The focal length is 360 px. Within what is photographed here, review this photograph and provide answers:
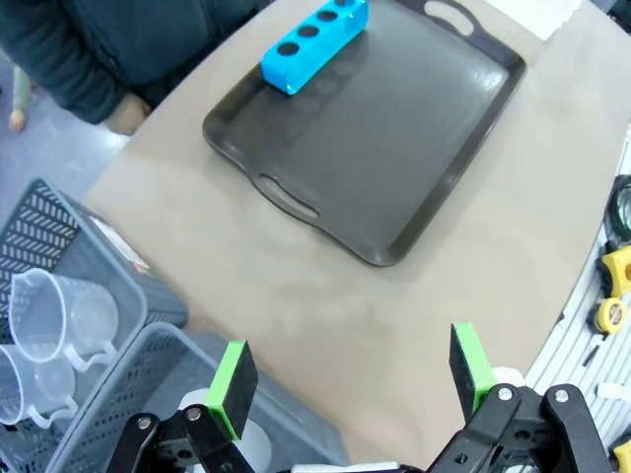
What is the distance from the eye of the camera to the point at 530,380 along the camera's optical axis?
0.490 m

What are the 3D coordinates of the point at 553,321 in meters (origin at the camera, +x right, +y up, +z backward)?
(0.299, -0.101, -0.379)

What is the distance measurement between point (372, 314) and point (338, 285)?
50mm

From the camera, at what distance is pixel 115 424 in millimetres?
315

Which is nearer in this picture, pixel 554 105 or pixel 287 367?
pixel 287 367

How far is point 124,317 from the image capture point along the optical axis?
0.384 m

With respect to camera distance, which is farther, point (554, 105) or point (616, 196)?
point (616, 196)

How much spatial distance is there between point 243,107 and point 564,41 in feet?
1.874

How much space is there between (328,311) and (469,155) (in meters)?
0.246

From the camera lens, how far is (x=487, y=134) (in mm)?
392

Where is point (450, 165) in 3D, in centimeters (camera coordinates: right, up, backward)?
(16.2, 9.5, -41.3)

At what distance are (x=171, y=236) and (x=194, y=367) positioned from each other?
157mm

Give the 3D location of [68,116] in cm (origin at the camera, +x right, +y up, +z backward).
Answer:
(-134.1, 67.3, -150.8)

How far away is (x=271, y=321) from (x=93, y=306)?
0.201 metres

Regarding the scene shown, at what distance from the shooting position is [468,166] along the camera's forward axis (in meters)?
0.418

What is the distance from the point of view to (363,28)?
1.464 feet

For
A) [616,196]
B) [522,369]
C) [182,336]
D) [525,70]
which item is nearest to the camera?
[182,336]

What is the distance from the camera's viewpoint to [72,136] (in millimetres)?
1480

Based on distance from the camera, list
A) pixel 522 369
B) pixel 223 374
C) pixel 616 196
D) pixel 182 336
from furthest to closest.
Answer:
pixel 616 196, pixel 522 369, pixel 182 336, pixel 223 374

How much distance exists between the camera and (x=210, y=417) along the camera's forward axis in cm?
9.3

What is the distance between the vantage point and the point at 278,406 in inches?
11.53

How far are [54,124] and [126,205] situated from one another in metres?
1.717
